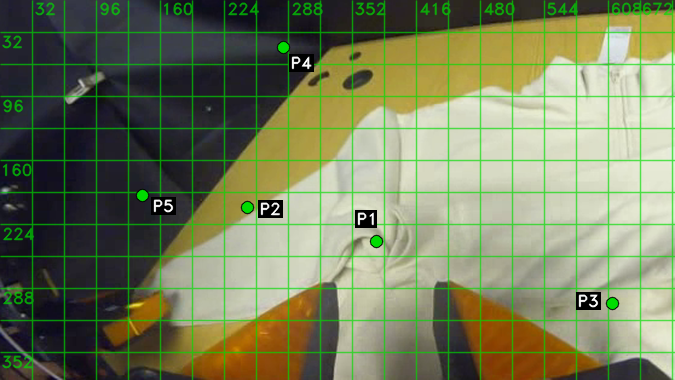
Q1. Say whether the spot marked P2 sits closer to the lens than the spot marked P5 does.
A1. yes

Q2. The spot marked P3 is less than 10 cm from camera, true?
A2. no

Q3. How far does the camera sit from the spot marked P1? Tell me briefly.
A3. Estimated at 34.2 cm.

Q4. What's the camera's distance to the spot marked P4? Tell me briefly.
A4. Its depth is about 76.4 cm.

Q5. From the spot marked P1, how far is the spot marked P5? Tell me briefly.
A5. About 71.3 cm apart.

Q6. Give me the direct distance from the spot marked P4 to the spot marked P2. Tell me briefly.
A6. 43.1 cm or so.

